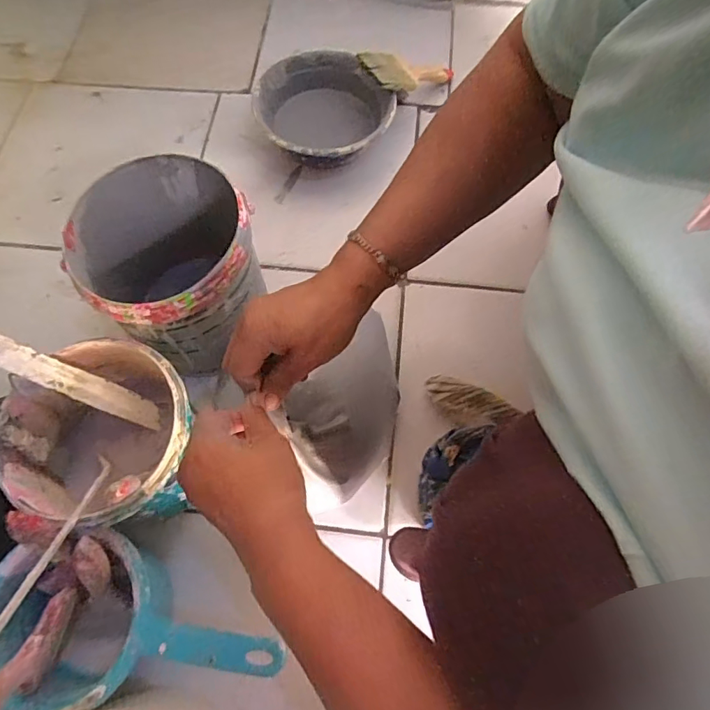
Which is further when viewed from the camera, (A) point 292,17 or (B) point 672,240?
(A) point 292,17

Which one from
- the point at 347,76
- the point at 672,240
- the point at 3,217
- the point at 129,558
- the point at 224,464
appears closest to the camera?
the point at 672,240

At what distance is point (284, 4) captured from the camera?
0.86 m

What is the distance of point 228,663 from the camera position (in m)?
0.39

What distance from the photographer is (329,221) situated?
701 millimetres

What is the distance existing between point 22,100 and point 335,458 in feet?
2.52

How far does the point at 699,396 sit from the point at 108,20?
105.8 centimetres

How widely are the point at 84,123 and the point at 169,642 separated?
29.00 inches

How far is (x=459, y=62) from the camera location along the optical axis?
0.90m

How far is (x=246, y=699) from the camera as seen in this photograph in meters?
0.46

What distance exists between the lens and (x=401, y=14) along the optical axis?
2.815 ft

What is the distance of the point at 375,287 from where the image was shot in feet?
1.19

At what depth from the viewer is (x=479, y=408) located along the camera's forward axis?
1.902 feet

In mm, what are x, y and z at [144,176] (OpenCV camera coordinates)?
(-221, -188, 508)

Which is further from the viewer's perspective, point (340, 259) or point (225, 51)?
point (225, 51)

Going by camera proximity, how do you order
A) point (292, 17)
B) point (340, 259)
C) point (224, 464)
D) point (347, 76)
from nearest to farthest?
point (224, 464)
point (340, 259)
point (347, 76)
point (292, 17)

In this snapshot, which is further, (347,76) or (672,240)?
(347,76)

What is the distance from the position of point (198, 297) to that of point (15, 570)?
28.1 centimetres

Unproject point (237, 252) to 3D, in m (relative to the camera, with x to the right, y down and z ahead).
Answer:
(-0.111, -0.097, 0.458)

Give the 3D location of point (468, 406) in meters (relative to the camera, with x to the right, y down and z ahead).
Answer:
(0.131, 0.060, 0.582)

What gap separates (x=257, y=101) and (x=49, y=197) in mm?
332

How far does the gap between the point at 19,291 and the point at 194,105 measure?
384 mm

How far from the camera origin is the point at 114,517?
1.313 ft
